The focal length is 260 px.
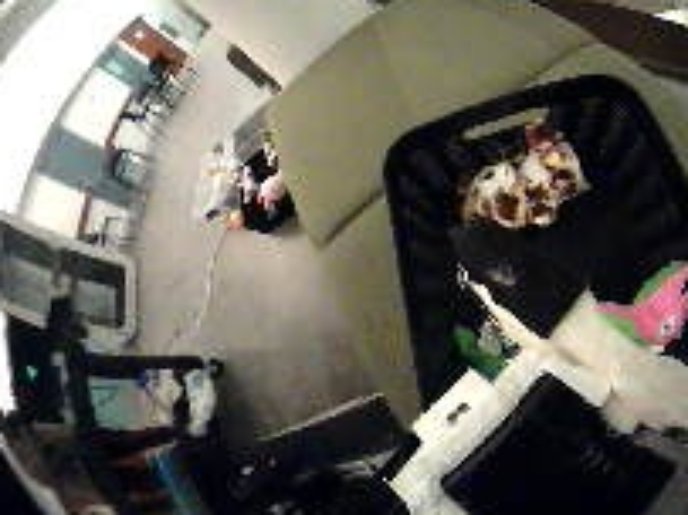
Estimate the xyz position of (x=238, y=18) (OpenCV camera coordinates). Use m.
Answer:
(-0.447, -0.821, 0.675)

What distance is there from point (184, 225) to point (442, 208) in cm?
237.9

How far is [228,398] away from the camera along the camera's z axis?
1.402 metres

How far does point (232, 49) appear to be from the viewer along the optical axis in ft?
4.612

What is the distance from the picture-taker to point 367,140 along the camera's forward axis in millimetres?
487

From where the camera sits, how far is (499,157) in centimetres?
29.4

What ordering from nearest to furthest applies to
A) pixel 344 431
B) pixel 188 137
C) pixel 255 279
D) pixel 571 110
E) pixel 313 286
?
pixel 571 110 → pixel 344 431 → pixel 313 286 → pixel 255 279 → pixel 188 137

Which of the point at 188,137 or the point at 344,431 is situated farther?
the point at 188,137

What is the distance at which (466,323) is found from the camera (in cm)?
31.4

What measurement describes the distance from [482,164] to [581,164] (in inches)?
5.96

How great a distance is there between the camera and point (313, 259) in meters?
1.192

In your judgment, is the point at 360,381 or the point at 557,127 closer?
the point at 557,127

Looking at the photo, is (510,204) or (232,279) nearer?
(510,204)

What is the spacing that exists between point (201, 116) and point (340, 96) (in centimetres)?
311.9

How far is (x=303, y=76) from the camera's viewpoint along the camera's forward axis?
690mm

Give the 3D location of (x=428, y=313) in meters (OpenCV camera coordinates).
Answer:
(0.090, 0.063, 0.270)

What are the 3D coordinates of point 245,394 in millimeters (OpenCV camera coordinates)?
(-559, 740, 1319)

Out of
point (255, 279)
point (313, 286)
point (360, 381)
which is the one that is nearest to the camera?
point (360, 381)

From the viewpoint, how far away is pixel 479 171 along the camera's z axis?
32.0 centimetres

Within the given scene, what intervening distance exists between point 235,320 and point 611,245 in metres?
1.604

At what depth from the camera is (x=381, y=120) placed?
1.562 feet

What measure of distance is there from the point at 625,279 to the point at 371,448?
0.583 metres

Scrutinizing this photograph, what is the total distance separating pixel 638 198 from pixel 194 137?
353.1 cm
